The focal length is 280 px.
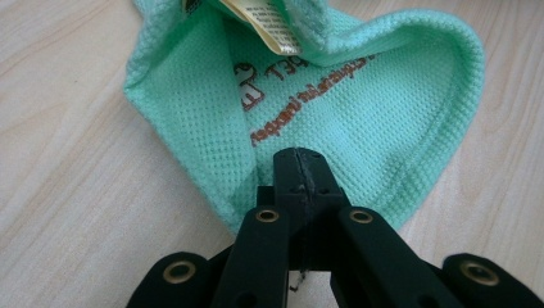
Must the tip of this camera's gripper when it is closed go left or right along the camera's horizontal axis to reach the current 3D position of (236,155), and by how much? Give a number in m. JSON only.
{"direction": "left", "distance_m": 0.022}

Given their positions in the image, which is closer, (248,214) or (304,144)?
(248,214)

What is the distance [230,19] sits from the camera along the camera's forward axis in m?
0.11

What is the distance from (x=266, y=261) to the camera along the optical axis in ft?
0.18

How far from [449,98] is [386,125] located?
3.1 centimetres

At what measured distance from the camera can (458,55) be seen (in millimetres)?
117

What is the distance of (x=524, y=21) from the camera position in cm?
16.3

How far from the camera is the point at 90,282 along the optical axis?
3.77 inches

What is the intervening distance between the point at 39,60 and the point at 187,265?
121 mm

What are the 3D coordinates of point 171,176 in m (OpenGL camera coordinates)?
(-0.040, -0.009, -0.109)

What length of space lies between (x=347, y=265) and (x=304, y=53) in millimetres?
74

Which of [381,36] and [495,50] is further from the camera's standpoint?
[495,50]

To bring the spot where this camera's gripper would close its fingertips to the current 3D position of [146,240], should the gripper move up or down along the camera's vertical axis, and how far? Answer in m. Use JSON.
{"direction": "down", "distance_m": 0.024}

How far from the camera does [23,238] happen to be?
9.8cm

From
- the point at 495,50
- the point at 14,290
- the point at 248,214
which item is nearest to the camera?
the point at 248,214

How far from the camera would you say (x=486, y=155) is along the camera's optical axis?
0.430ft

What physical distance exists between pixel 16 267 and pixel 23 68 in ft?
0.26

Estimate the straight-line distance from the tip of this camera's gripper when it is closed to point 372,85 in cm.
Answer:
4.9

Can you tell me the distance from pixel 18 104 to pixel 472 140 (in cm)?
20.1

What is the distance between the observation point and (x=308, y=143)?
0.10 meters

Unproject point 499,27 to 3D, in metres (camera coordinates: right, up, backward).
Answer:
(0.131, 0.073, -0.160)

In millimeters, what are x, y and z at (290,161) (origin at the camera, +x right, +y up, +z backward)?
(6, -2, -93)

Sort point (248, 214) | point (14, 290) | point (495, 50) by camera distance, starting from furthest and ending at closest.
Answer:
1. point (495, 50)
2. point (14, 290)
3. point (248, 214)

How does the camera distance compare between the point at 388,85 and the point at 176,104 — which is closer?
the point at 176,104

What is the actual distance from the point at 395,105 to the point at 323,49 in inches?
1.59

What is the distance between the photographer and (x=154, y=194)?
10.8 centimetres

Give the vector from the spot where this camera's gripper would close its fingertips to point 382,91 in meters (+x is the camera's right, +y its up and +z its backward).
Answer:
(0.037, 0.034, -0.003)
